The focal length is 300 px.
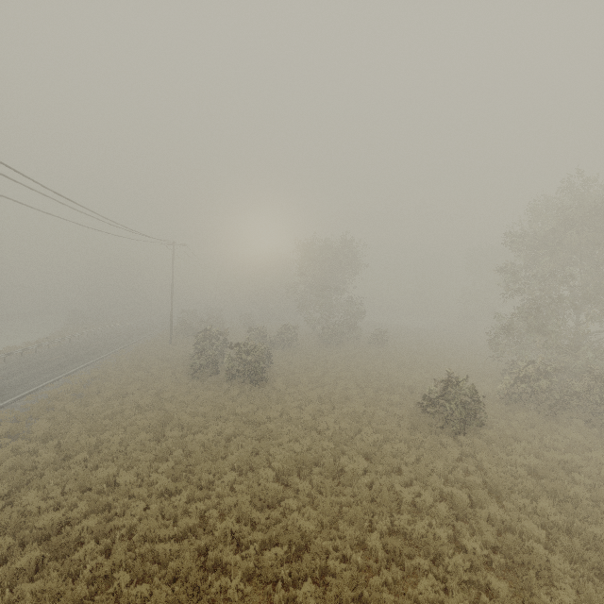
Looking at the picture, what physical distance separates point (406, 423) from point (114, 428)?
570 inches

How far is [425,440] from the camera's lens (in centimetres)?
1369

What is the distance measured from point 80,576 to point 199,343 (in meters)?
19.8

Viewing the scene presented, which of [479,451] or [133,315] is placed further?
[133,315]

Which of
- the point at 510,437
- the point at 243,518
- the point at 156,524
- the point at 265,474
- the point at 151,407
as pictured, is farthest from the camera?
the point at 151,407

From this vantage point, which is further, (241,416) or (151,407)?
(151,407)

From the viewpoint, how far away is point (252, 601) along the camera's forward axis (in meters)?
6.89

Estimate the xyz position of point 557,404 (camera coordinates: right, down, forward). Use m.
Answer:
(15.02, 6.02, 17.77)

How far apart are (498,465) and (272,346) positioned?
2432cm

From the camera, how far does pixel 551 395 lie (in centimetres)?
1712

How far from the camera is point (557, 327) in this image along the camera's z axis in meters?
20.1

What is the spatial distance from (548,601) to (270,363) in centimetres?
2115

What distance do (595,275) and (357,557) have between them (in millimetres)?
24089

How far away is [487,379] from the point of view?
22.8 metres

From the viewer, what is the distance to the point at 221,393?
1938 cm

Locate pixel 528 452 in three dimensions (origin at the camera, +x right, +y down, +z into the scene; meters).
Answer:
(9.47, 6.31, 12.66)

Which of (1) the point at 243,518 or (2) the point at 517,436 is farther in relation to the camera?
(2) the point at 517,436

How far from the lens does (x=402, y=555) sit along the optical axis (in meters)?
7.70

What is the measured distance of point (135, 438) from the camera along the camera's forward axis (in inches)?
551

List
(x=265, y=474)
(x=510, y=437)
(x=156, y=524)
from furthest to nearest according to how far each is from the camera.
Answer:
(x=510, y=437)
(x=265, y=474)
(x=156, y=524)

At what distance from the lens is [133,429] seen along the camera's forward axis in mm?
14391

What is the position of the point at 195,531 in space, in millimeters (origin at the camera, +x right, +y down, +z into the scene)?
(-3098, 6706, 8812)
